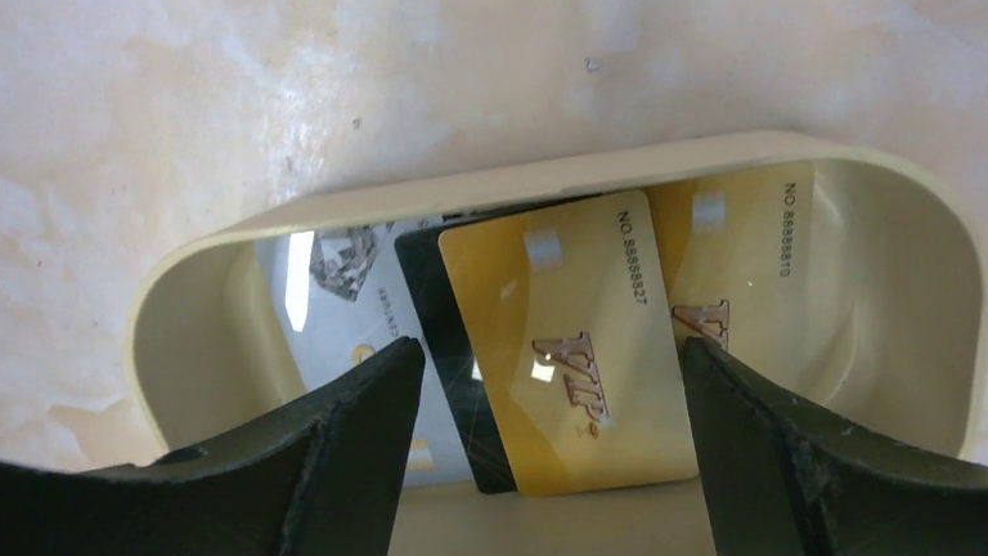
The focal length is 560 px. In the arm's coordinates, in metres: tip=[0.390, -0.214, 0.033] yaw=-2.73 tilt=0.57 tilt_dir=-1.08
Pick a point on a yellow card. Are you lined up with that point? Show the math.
Yellow card: pixel (731, 218)
Where the gripper would land: (549, 347)
Offset right in the image ≈ 0.045 m
Offset up in the image ≈ 0.036 m
Image right, in the arm's axes = (cos(yaw), sin(yaw)) = (cos(-2.73), sin(-2.73)) = (-0.916, -0.400)
Image up, in the arm's axes = (-sin(yaw), cos(yaw)) = (0.400, -0.916)
Move = offset right × image right + offset up × image up = 0.045 × (-0.916, -0.400) + 0.036 × (0.400, -0.916) = (-0.027, -0.051) m
Target = tip + move = (0.390, -0.214) + (-0.027, -0.051) = (0.363, -0.265) m
Distance to move = √((-0.027)² + (-0.051)²) = 0.058 m
Lined up (within 0.02 m)? 0.058 ≥ 0.02, so no
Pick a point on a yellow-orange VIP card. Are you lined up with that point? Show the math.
Yellow-orange VIP card: pixel (553, 268)
Where the gripper would land: (549, 347)
Offset right in the image ≈ 0.002 m
Offset up in the image ≈ 0.024 m
Image right, in the arm's axes = (cos(yaw), sin(yaw)) = (cos(-2.73), sin(-2.73)) = (-0.916, -0.400)
Image up, in the arm's axes = (-sin(yaw), cos(yaw)) = (0.400, -0.916)
Move = offset right × image right + offset up × image up = 0.002 × (-0.916, -0.400) + 0.024 × (0.400, -0.916) = (0.008, -0.023) m
Target = tip + move = (0.390, -0.214) + (0.008, -0.023) = (0.398, -0.237) m
Distance to move = √(0.008² + (-0.023)²) = 0.024 m
Lined up (within 0.02 m)? 0.024 ≥ 0.02, so no
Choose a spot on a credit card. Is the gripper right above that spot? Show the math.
Credit card: pixel (333, 276)
Where the gripper would land: (549, 347)
Offset right in the image ≈ -0.058 m
Offset up in the image ≈ 0.018 m
Image right, in the arm's axes = (cos(yaw), sin(yaw)) = (cos(-2.73), sin(-2.73)) = (-0.916, -0.400)
Image up, in the arm's axes = (-sin(yaw), cos(yaw)) = (0.400, -0.916)
Move = offset right × image right + offset up × image up = -0.058 × (-0.916, -0.400) + 0.018 × (0.400, -0.916) = (0.060, 0.007) m
Target = tip + move = (0.390, -0.214) + (0.060, 0.007) = (0.450, -0.207) m
Distance to move = √(0.060² + 0.007²) = 0.060 m
Lined up (within 0.02 m)? 0.060 ≥ 0.02, so no
